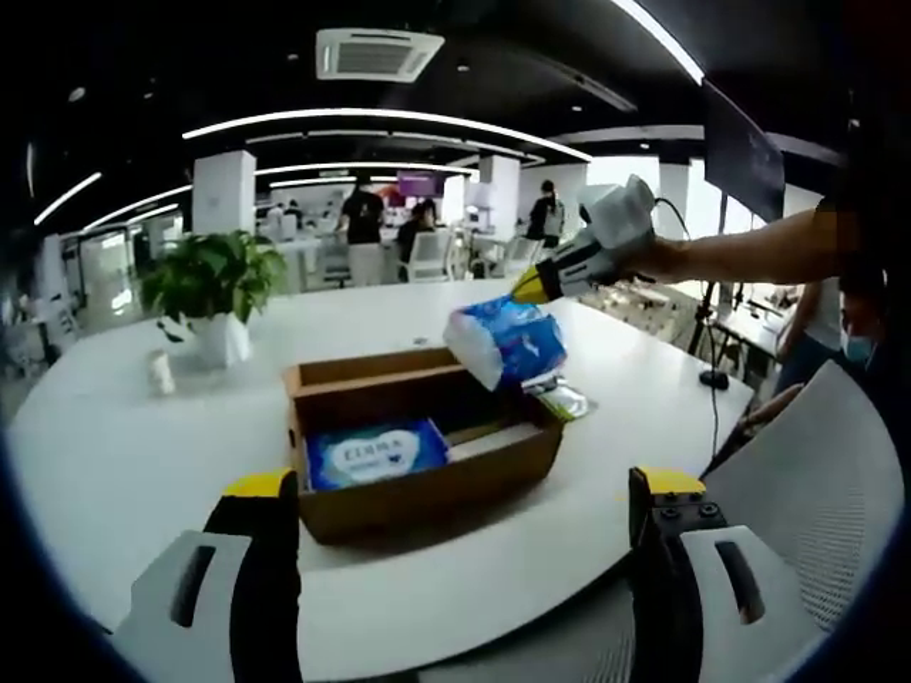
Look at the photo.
Starting from the middle of the photo, should the arm slide right or left to touch the potted plant?
left
If the blue pack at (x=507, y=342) and the potted plant were packed in a box in reverse order from how the photo shows them, which side would the blue pack be on, left or right?
left
